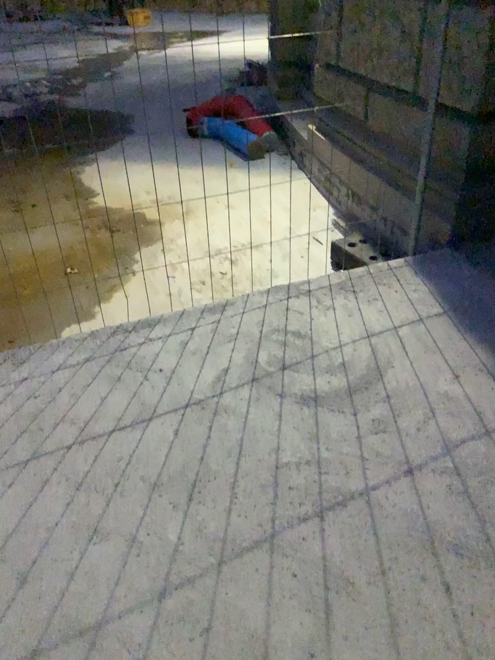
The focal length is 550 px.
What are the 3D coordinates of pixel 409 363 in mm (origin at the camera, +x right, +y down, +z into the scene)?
(630, 157, 2109)

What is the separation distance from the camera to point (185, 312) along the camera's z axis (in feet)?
8.41

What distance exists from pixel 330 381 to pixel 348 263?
4.83ft

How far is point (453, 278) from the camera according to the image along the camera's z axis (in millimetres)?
2619

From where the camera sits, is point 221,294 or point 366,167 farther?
point 366,167

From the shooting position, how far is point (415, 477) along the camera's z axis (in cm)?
166

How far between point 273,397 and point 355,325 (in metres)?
0.57

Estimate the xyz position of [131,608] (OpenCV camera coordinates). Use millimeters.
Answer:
(-289, 718, 1377)

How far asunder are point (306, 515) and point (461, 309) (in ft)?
4.17

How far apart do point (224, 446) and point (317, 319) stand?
32.0 inches

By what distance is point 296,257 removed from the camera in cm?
353

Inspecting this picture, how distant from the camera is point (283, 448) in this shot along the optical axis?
1.79 meters

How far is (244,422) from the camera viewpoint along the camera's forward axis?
1.90 meters

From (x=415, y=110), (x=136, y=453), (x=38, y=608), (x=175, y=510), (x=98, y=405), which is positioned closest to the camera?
(x=38, y=608)

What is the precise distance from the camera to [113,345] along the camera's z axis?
7.68ft

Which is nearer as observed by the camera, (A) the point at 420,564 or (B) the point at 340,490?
(A) the point at 420,564

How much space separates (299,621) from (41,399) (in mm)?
1241

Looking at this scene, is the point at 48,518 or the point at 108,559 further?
the point at 48,518

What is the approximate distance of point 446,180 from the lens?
9.44 feet

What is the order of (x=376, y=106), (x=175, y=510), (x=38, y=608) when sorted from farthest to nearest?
(x=376, y=106) > (x=175, y=510) > (x=38, y=608)

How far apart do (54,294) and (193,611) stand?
7.12ft

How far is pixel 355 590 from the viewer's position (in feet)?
4.55

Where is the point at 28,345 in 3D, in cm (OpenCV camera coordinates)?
(-107, 11, 268)
